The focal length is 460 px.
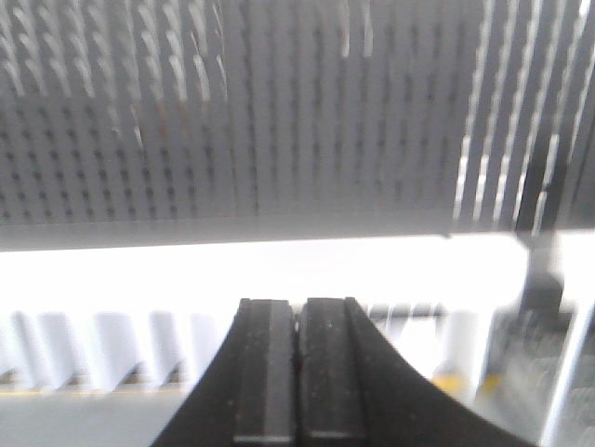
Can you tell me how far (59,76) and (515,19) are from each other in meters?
0.307

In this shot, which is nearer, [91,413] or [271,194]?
[271,194]

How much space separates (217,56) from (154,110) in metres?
0.059

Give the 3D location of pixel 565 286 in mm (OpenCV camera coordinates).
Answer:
(210, 60, 362)

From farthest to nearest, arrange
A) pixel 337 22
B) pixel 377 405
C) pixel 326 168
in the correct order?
pixel 326 168, pixel 337 22, pixel 377 405

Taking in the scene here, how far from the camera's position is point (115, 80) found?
317 mm

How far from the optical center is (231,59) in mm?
312

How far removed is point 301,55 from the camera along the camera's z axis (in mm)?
312

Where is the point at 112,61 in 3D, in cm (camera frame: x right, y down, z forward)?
(-12.3, -9.9, 31.2)

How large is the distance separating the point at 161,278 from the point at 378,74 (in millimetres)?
220

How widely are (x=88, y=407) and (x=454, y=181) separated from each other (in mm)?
1026

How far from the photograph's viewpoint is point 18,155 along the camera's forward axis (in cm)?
33.9

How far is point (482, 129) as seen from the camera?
33.8cm

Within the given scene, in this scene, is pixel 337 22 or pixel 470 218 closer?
pixel 337 22

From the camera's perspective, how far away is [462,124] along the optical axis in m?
0.336

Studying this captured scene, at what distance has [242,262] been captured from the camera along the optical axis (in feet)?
1.182

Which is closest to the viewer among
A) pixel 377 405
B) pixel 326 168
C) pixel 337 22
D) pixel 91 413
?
pixel 377 405

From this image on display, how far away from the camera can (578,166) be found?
35.2 centimetres

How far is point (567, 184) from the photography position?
35.8cm

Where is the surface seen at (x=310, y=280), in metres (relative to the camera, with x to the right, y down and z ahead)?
(0.011, 0.055, 0.351)

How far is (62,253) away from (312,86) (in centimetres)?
23.8

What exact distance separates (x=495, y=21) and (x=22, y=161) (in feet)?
1.131
